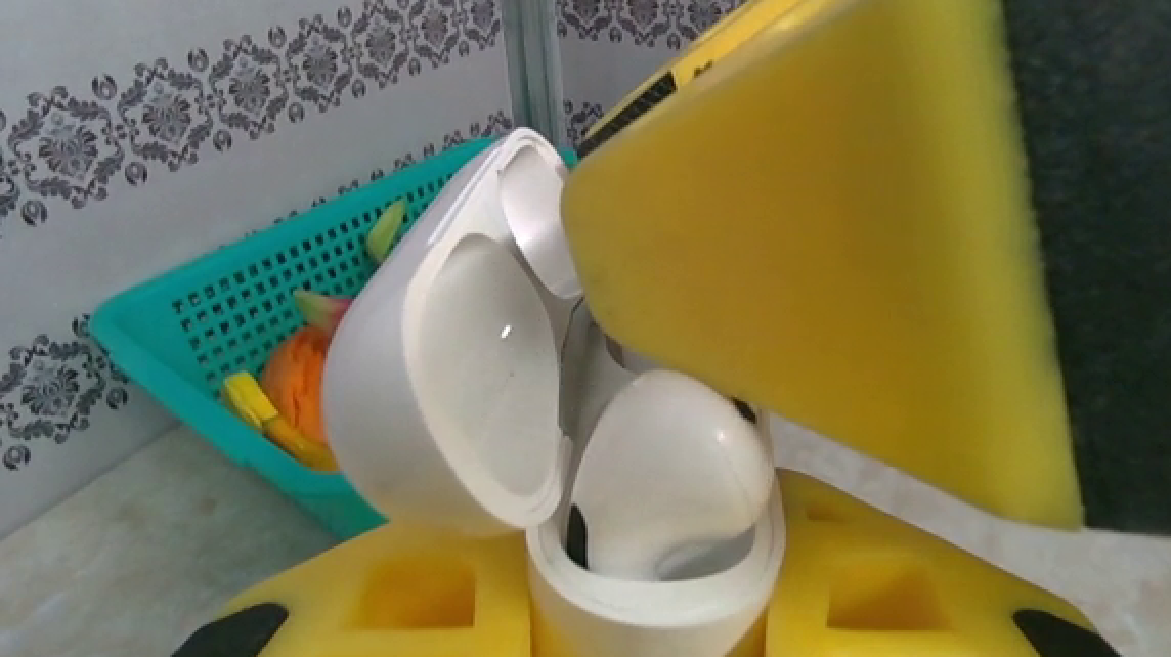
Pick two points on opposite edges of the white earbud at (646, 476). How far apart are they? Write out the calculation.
True span ≈ 1.4 cm
Opposite edges: (586, 447), (751, 529)
Apparent span = √((751 − 586)² + (529 − 447)²) = 184 px
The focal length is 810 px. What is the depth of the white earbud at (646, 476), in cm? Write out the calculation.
Depth = focal length × true span / apparent span = 810 × 1.4 / 184 = 6.2 cm
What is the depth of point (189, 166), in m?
0.52
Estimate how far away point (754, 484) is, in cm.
6.2
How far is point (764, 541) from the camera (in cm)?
6.3
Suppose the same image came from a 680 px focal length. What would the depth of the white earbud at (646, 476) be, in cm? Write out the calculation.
Depth = focal length × true span / apparent span = 680 × 1.4 / 184 = 5.2 cm
